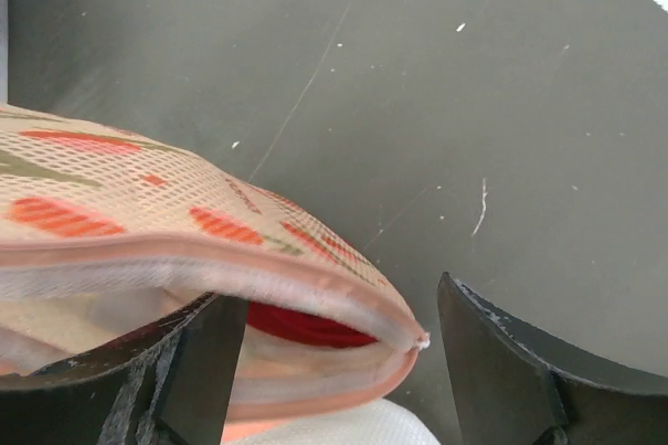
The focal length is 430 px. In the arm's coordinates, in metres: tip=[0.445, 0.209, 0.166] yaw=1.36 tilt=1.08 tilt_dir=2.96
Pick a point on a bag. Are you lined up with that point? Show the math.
Bag: at (122, 225)
Where the gripper would land, going straight down: (342, 287)
Error right in the picture ≈ -0.050 m
Error up in the picture ≈ 0.011 m
Picture right, in the arm's axes = (cos(yaw), sin(yaw)) = (cos(1.36), sin(1.36)) = (0.209, 0.978)
Picture up, in the arm's axes = (-sin(yaw), cos(yaw)) = (-0.978, 0.209)
Move = error right * picture right + error up * picture up = -0.050 * (0.209, 0.978) + 0.011 * (-0.978, 0.209) = (-0.021, -0.047) m
Goal = tip + move = (0.445, 0.209) + (-0.021, -0.047) = (0.424, 0.162) m
Length of the move = sqrt((-0.021)^2 + (-0.047)^2) = 0.051 m
Lined up (within 0.02 m)? 0.051 >= 0.02, so no
